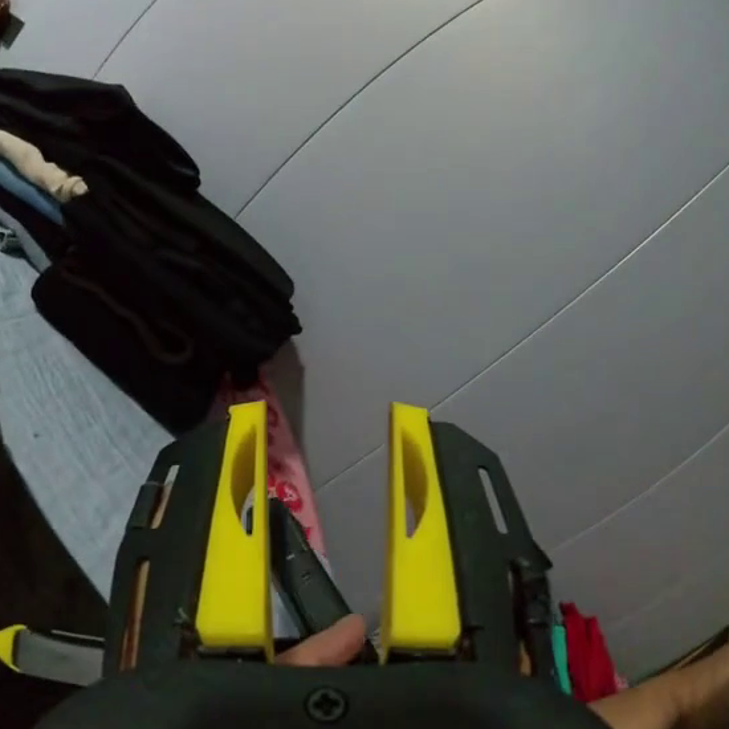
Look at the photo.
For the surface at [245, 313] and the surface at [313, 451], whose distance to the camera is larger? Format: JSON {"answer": "surface at [313, 451]"}
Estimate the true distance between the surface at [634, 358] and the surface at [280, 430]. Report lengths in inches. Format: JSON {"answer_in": 21.1}
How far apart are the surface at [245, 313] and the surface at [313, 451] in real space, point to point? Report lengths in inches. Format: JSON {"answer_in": 14.8}
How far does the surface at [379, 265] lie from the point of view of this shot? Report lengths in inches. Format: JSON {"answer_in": 21.5}
